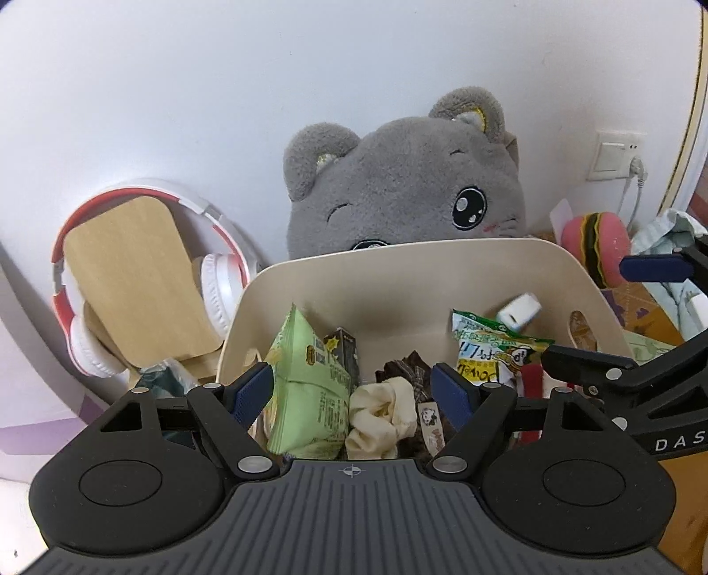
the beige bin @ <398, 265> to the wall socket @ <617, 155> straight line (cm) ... 40.4
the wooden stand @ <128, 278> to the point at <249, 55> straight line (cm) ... 23.1
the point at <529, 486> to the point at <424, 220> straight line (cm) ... 24.2
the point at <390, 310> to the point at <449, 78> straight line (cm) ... 23.4
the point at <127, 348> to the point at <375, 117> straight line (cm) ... 34.9
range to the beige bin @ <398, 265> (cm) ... 28.2
